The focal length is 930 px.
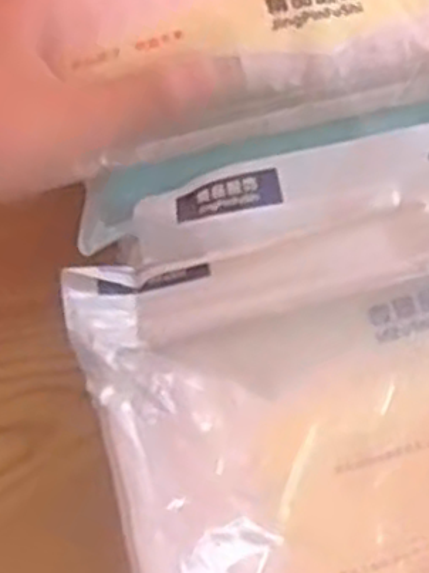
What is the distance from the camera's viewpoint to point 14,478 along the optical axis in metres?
0.439

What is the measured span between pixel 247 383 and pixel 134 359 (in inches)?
1.89

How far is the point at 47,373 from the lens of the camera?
46.6 cm

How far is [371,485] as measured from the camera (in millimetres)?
370

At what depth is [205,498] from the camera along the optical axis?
14.05 inches

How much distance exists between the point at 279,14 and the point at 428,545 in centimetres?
23.8

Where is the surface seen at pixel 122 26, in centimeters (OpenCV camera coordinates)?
(-4.1, -11.9, 42.6)

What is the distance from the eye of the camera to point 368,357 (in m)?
0.397

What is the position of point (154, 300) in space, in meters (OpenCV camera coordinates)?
(-0.025, 0.006, 0.398)

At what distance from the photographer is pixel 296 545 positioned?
1.163 ft

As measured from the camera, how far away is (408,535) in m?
0.358

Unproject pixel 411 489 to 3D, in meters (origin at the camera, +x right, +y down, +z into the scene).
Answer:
(0.079, 0.081, 0.369)

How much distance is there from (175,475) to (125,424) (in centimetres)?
2.9

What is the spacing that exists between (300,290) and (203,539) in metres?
0.110

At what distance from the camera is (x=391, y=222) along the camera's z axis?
1.283 feet

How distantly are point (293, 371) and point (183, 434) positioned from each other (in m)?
0.055

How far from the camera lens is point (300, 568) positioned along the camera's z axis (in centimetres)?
34.9

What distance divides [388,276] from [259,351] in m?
0.064
